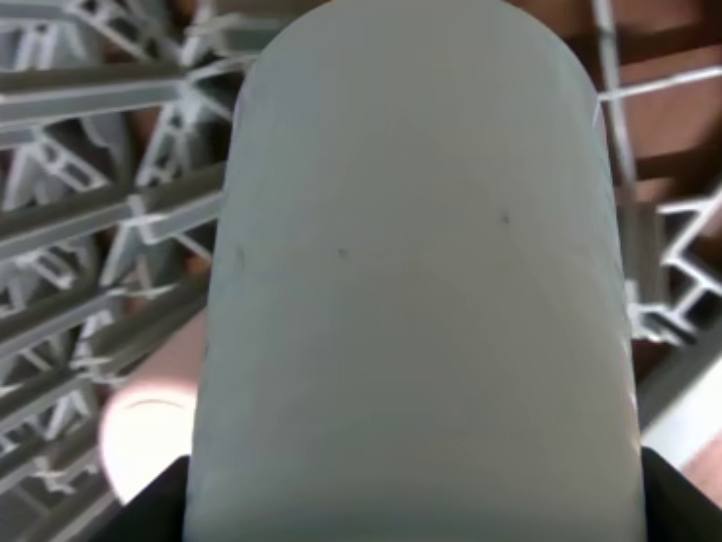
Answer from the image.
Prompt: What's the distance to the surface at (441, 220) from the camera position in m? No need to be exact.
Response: Looks like 0.08 m.

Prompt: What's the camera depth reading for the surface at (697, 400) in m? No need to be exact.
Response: The surface at (697, 400) sits about 0.18 m away.

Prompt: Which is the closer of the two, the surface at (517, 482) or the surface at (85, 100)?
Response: It looks like the surface at (517, 482) is nearer.

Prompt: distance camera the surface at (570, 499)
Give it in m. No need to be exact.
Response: It's about 0.07 m away.

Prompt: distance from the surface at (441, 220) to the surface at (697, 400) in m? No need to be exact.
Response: I'd say 0.15 m.

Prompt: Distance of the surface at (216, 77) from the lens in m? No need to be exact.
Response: I'd estimate 0.23 m.

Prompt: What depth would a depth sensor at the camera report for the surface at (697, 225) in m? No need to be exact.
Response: Estimated at 0.18 m.

